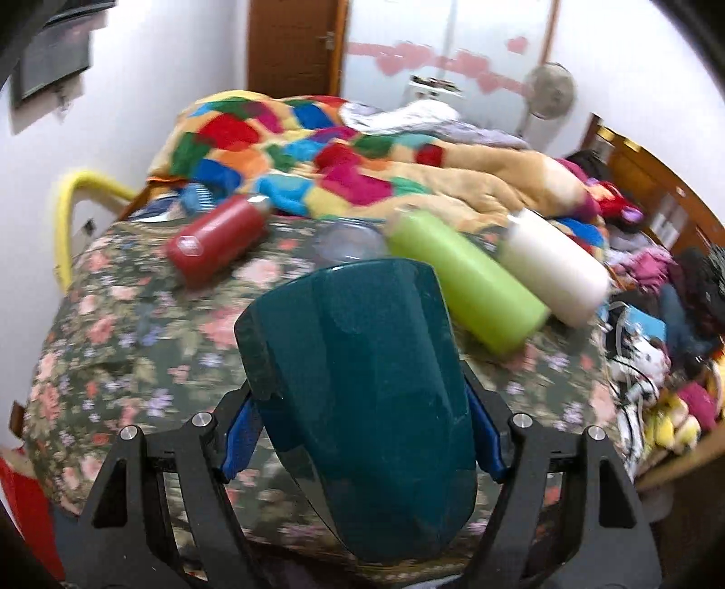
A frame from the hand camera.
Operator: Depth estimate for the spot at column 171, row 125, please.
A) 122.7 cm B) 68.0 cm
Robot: A
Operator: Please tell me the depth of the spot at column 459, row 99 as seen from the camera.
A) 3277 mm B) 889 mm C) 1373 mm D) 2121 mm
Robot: C
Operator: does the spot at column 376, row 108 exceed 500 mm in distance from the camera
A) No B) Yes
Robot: B
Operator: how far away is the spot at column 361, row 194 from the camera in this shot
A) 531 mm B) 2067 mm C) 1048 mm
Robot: A
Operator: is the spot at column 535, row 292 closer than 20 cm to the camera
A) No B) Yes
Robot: A
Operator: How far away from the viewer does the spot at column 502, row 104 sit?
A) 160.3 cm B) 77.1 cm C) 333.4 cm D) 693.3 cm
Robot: A
